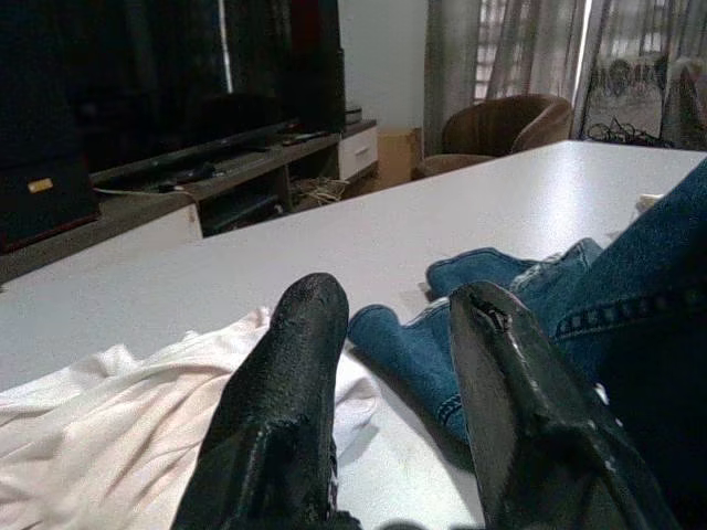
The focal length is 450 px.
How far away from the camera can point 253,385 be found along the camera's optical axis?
0.065m

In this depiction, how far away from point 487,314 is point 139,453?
0.549 ft

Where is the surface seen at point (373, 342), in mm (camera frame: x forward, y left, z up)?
(298, -11, -51)

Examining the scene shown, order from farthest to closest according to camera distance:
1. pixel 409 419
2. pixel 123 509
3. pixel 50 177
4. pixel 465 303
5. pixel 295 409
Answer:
pixel 50 177 → pixel 409 419 → pixel 123 509 → pixel 465 303 → pixel 295 409

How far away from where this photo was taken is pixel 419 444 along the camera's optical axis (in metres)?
0.237

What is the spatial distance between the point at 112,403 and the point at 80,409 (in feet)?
0.052

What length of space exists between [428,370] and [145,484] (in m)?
0.154

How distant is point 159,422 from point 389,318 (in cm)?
16.2

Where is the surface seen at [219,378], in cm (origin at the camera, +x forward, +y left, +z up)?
(21.6, 6.6, -5.4)

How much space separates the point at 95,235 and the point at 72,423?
0.930 m

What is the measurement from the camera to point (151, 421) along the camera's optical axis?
194 millimetres

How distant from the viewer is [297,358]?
0.069 meters

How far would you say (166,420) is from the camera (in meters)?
0.198

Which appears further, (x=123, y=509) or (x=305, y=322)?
(x=123, y=509)

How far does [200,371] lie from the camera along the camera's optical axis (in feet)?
0.716

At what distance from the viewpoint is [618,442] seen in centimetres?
5.9

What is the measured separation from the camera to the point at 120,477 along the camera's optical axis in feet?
0.581

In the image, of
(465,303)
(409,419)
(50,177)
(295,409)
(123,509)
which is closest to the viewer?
(295,409)

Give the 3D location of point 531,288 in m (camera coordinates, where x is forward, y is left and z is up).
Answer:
(0.325, -0.126, -0.017)

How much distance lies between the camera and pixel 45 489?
17.9cm

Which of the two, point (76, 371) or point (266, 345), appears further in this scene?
point (76, 371)

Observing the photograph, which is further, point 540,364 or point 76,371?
point 76,371
